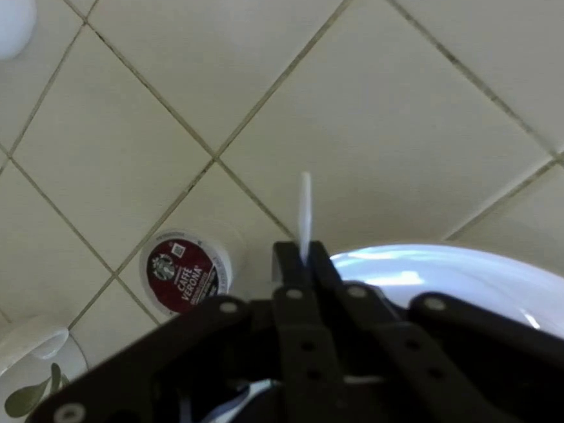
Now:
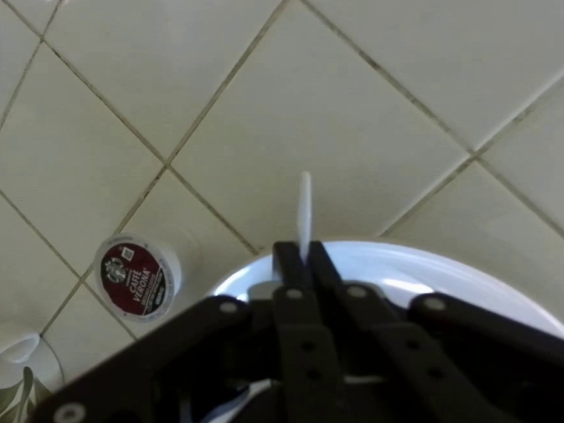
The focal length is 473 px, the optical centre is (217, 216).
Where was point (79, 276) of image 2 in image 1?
[112, 270]
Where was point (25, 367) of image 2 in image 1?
[53, 364]
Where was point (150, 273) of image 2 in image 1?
[202, 271]
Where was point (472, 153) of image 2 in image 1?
[554, 155]
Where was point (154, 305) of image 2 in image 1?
hidden
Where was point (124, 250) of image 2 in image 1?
[175, 246]
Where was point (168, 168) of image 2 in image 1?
[217, 161]
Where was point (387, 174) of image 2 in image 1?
[459, 175]
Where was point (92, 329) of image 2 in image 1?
[123, 326]
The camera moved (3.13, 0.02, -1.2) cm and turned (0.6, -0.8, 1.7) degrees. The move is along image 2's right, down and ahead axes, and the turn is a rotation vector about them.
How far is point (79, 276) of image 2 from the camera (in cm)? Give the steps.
In image 1: (112, 270)
Lens distortion: small
Corrected for the turn = (112, 270) rotated by (-0.6, 0.8, -1.7) degrees = (120, 278)
Disparity in x = 120 - 79 = 41 px
Pixels from centre = 120 - 217 = -97 px
Depth = (focal length × move right - pixels from centre × move ahead) / disparity = (473 × 3.13 - (-97) × (-1.2)) / 41 = (1480.49 - 116.4) / 41 = 1364.09 / 41 = 33.3 cm
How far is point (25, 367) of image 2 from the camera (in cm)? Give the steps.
In image 1: (53, 364)
Lens distortion: small
Corrected for the turn = (53, 364) rotated by (-0.6, 0.8, -1.7) degrees = (64, 373)
Disparity in x = 64 - 25 = 39 px
Pixels from centre = 64 - 217 = -153 px
Depth = (focal length × move right - pixels from centre × move ahead) / disparity = (473 × 3.13 - (-153) × (-1.2)) / 39 = (1480.49 - 183.6) / 39 = 1296.89 / 39 = 33.3 cm
